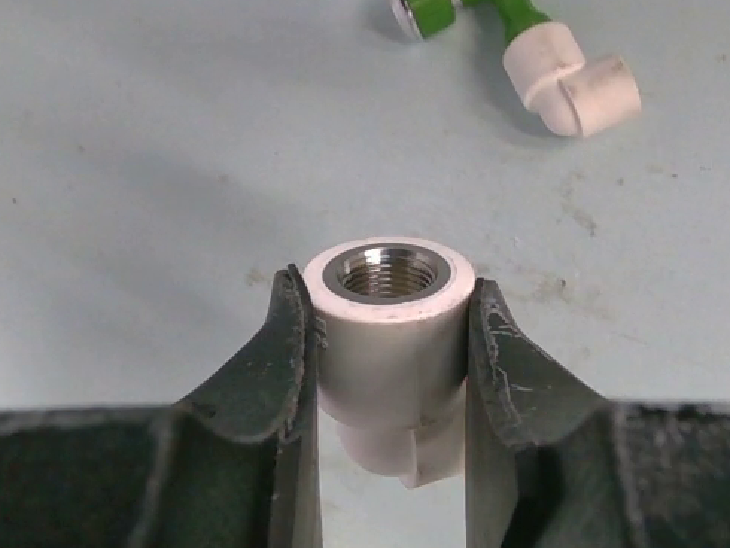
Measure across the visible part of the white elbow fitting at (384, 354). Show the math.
Physical size ≈ 5.2 cm
Edges: (377, 472), (392, 237)
Size in the image = √((392 − 377)² + (472 − 237)²) = 235 px
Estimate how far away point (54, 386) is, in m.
0.409
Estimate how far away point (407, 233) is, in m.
0.351
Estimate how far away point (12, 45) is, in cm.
52.3
